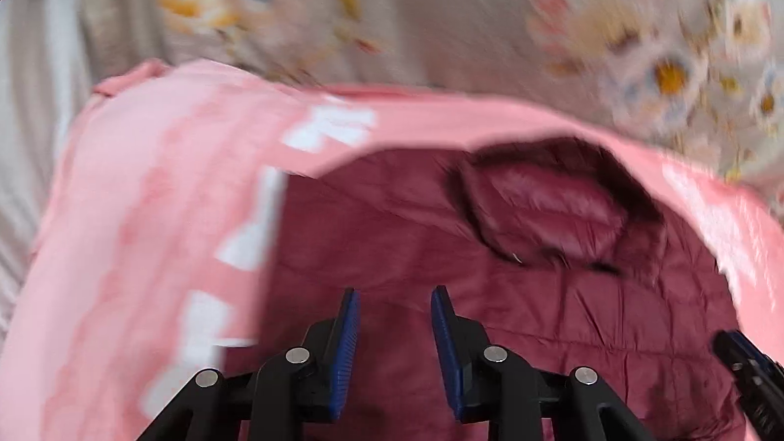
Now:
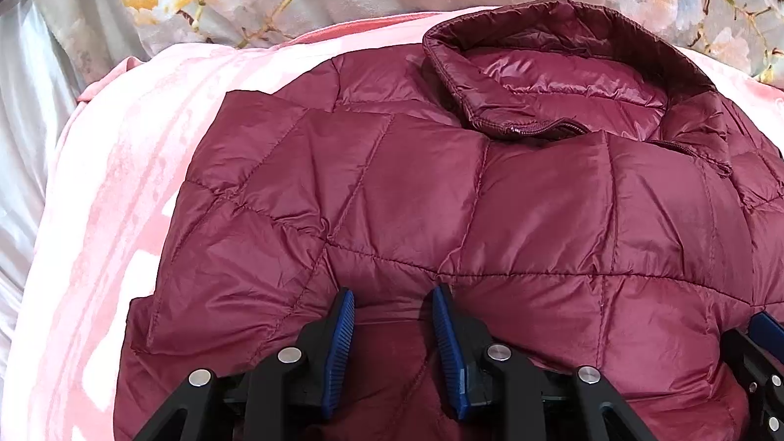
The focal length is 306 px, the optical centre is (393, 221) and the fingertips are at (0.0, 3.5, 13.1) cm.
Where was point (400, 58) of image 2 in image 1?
[436, 164]
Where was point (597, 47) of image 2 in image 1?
[585, 171]
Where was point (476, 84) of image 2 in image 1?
[494, 211]
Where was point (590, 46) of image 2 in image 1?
[580, 170]
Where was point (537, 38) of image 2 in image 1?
[541, 158]
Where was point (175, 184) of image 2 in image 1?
[227, 231]
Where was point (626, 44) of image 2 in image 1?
[608, 174]
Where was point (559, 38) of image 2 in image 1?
[557, 162]
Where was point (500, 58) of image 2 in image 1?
[508, 170]
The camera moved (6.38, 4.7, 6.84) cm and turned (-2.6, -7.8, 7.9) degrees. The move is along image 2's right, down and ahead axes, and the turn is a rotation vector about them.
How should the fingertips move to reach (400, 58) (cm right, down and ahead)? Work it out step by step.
Match in image 1: (436, 164)
Lens distortion: too large to triangulate
Depth ≈ 20.7 cm
Right of the camera ≈ 0.5 cm
Down from the camera ≈ -12.3 cm
Offset = (right, down, depth) - fingertips = (0.5, -12.3, 20.7) - (0.0, 3.5, 13.1) = (0.5, -15.8, 7.6) cm
Between the fingers? no
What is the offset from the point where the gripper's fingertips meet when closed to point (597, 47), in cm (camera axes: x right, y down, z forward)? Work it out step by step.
Match in image 1: (585, 171)
Lens distortion: too large to triangulate
Depth ≈ 18.2 cm
Right of the camera ≈ 17.2 cm
Down from the camera ≈ -14.7 cm
Offset = (right, down, depth) - fingertips = (17.2, -14.7, 18.2) - (0.0, 3.5, 13.1) = (17.2, -18.2, 5.1) cm
Between the fingers? no
